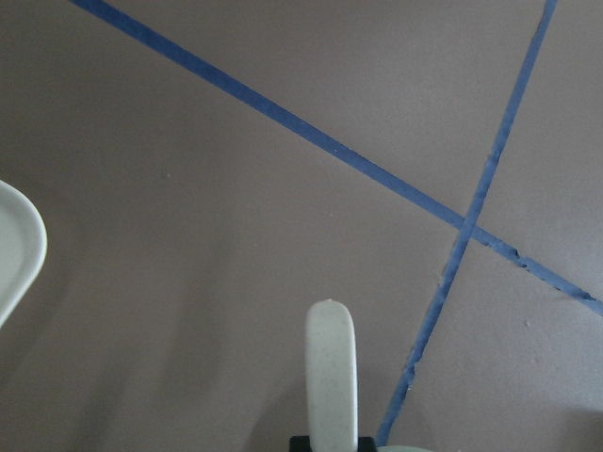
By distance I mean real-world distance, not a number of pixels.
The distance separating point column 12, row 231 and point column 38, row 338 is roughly two inches.
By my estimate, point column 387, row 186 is twelve inches from the camera.
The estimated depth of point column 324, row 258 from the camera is eleven inches.
